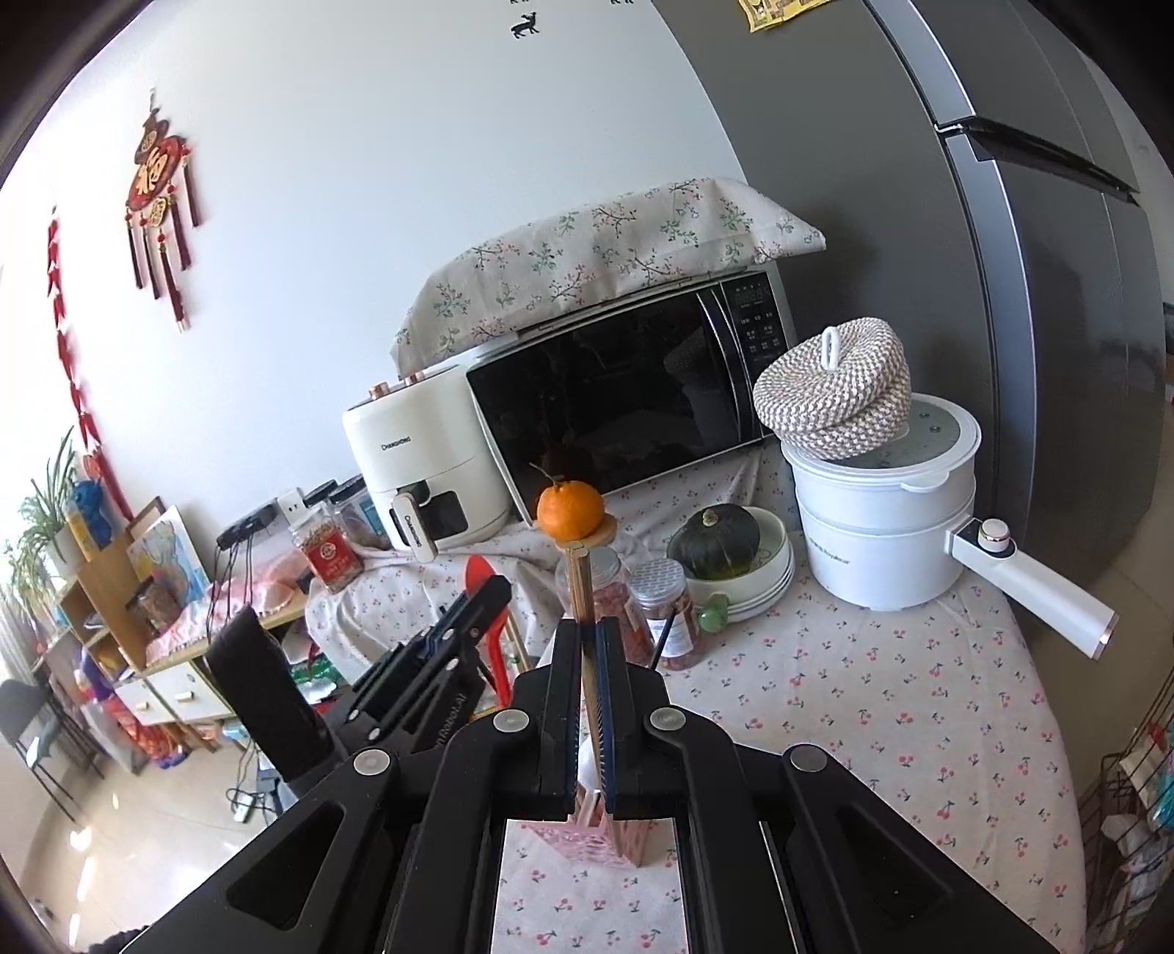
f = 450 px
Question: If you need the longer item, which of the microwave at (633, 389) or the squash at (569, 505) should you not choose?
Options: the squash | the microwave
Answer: the squash

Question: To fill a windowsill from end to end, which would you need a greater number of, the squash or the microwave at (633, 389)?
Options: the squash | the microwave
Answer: the squash

